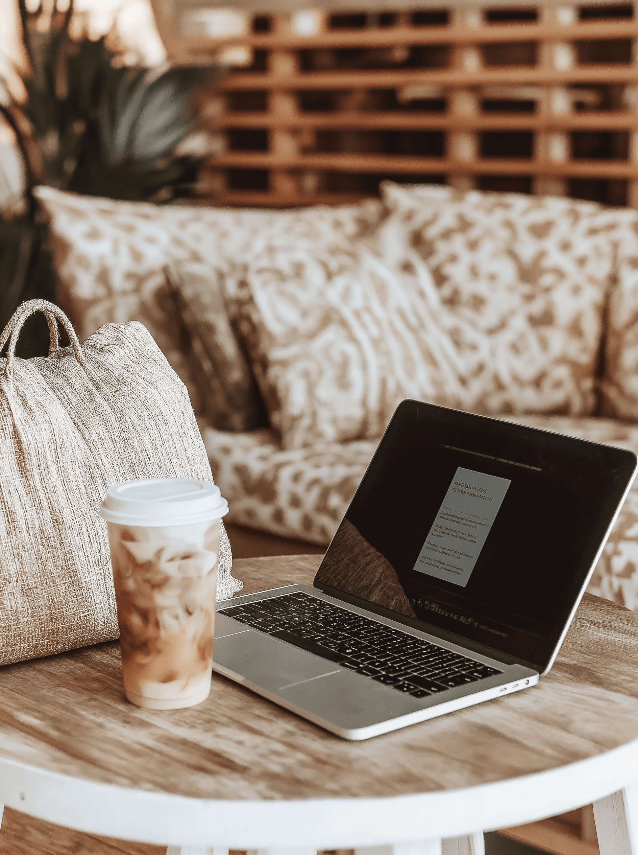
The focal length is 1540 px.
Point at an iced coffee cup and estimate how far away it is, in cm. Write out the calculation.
Location: (165, 585)
Opposite edges: (163, 478), (168, 709)
Apparent size = √((168 - 163)² + (709 - 478)²) = 231 px
True size ≈ 16.4 cm
Depth = focal length × true size / apparent size = 1540 × 16.4 / 231 = 109.3 cm
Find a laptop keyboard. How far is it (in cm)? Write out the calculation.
Location: (360, 643)
Opposite edges: (222, 609), (501, 671)
Apparent size = √((501 - 222)² + (671 - 609)²) = 286 px
True size ≈ 22.6 cm
Depth = focal length × true size / apparent size = 1540 × 22.6 / 286 = 121.7 cm
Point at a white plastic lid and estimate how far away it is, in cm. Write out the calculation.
Location: (164, 502)
Opposite edges: (101, 505), (225, 500)
Apparent size = √((225 - 101)² + (505 - 500)²) = 124 px
True size ≈ 8.8 cm
Depth = focal length × true size / apparent size = 1540 × 8.8 / 124 = 109.3 cm
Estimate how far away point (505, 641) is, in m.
1.21
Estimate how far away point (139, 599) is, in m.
1.09
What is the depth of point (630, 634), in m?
1.30
